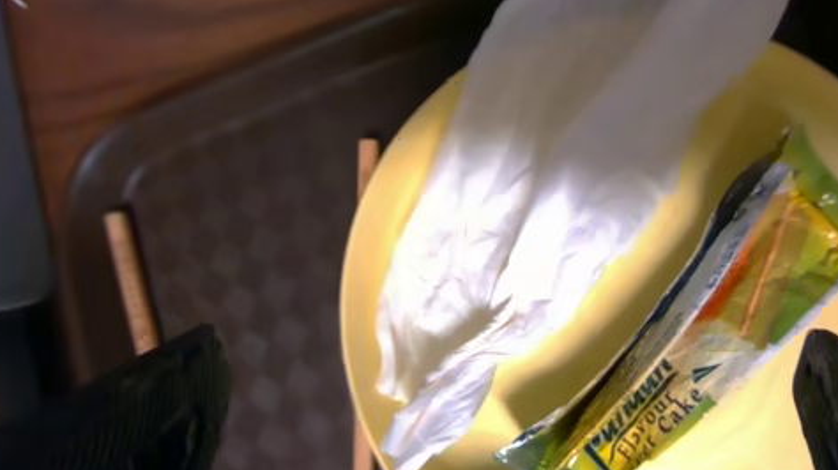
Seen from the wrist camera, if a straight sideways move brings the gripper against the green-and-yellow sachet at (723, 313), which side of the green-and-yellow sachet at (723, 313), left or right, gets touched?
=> left
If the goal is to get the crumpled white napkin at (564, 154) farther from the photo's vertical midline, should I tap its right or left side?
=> left
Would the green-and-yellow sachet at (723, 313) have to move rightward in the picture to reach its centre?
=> no
